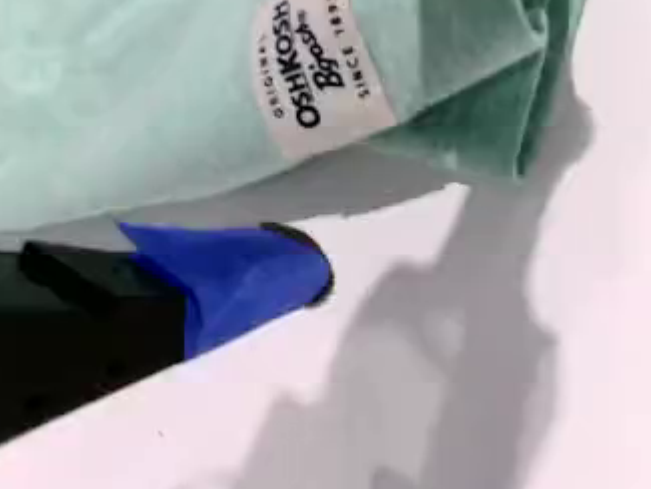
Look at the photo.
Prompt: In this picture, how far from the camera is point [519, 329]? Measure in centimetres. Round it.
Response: 11 centimetres

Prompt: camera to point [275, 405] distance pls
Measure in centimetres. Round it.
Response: 14 centimetres

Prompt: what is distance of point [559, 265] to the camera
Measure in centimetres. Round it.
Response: 11 centimetres

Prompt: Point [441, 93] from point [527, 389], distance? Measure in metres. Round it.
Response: 0.04 metres

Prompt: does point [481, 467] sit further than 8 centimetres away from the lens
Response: Yes

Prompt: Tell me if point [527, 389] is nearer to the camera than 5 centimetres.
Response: No

